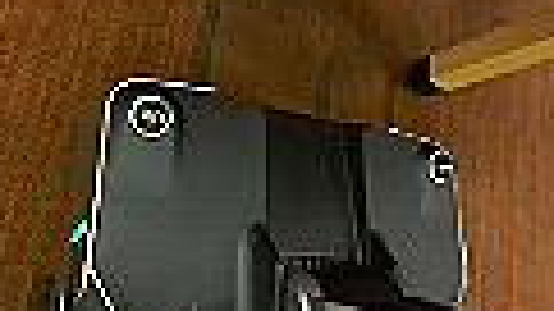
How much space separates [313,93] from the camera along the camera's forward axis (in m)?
1.027

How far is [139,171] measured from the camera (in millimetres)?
508

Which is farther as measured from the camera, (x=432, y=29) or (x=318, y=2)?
(x=432, y=29)

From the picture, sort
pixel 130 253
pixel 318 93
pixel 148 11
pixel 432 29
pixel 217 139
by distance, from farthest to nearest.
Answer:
1. pixel 432 29
2. pixel 318 93
3. pixel 148 11
4. pixel 217 139
5. pixel 130 253

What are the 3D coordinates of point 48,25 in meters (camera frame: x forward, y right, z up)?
(0.731, -0.416, 0.237)

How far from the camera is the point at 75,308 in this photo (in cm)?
47.4

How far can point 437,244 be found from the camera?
2.463ft

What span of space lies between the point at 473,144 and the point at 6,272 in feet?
4.155

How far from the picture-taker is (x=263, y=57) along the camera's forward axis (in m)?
0.962

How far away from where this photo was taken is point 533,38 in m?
0.930

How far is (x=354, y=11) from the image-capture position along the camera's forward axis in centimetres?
112.8

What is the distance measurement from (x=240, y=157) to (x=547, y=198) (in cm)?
135.5

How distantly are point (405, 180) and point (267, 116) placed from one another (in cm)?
26.9

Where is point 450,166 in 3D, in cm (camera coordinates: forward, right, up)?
(79.1, 32.2, -2.1)

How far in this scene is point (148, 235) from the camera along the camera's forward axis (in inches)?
19.76

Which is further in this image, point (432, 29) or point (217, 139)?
point (432, 29)

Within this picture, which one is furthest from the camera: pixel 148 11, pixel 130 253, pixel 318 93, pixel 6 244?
pixel 318 93

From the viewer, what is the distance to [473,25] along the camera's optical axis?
1.385 metres

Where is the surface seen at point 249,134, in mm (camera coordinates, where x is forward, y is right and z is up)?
(594, -40, 30)

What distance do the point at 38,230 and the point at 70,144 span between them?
158 millimetres

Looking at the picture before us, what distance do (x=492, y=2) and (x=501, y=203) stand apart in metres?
0.684

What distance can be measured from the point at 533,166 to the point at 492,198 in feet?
0.865
